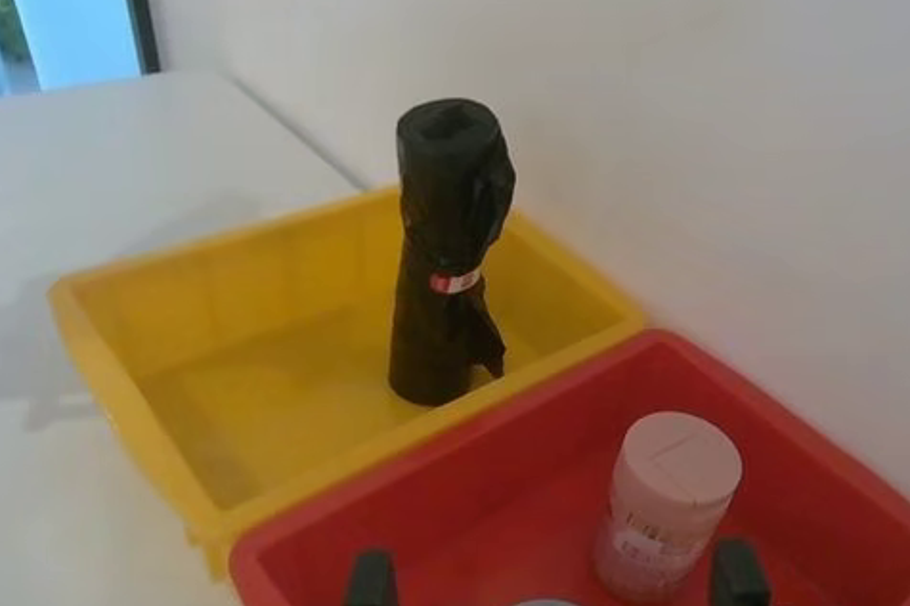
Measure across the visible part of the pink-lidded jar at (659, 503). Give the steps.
Actual span ≈ 8.7 cm
Edges: (616, 591), (702, 418)
Apparent span = √((702 - 616)² + (591 - 418)²) = 193 px
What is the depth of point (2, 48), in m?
1.74
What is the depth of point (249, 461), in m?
0.37
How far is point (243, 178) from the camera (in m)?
0.55
